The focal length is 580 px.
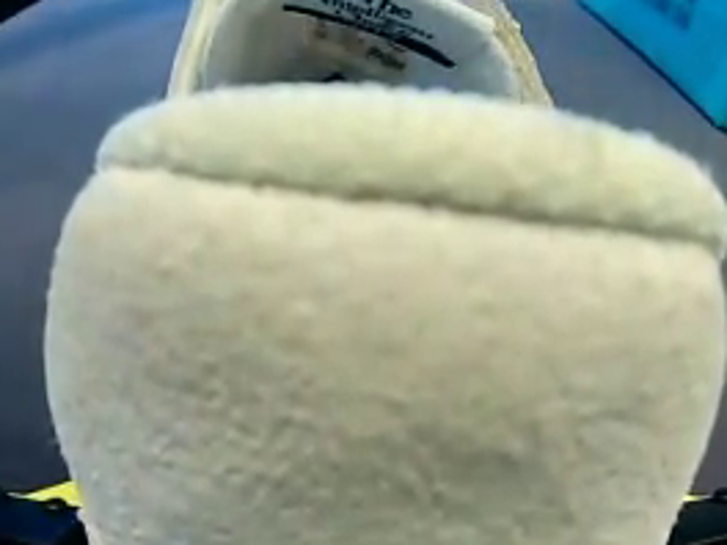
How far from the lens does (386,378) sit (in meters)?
0.046

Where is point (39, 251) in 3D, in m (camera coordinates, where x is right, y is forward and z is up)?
(-0.130, 0.208, 0.007)

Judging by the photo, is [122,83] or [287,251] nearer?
[287,251]

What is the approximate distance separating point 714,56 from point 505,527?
41.4 cm

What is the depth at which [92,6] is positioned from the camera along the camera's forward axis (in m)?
0.520

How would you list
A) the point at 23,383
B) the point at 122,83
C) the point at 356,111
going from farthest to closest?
the point at 122,83, the point at 23,383, the point at 356,111

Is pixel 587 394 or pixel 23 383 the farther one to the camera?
pixel 23 383

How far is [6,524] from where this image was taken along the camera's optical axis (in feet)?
0.221

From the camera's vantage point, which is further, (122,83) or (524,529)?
(122,83)

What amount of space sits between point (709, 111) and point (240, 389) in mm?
417

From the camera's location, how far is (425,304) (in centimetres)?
4.6

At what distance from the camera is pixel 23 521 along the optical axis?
69 millimetres

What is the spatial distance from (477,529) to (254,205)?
35 mm

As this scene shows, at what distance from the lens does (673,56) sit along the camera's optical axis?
39.7 centimetres

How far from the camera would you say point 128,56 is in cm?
38.7

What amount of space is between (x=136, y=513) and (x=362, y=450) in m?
0.026

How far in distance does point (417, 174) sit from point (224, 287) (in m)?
0.018

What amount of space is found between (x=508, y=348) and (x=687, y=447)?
2.5 cm

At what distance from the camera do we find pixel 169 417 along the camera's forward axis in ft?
0.162

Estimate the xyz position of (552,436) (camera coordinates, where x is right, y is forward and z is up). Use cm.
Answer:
(1.6, 4.7, -1.4)

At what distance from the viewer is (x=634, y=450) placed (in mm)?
49

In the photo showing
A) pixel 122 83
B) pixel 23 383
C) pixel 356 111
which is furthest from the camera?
pixel 122 83

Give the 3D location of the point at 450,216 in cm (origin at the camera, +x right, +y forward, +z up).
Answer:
(0.7, 4.7, 0.5)
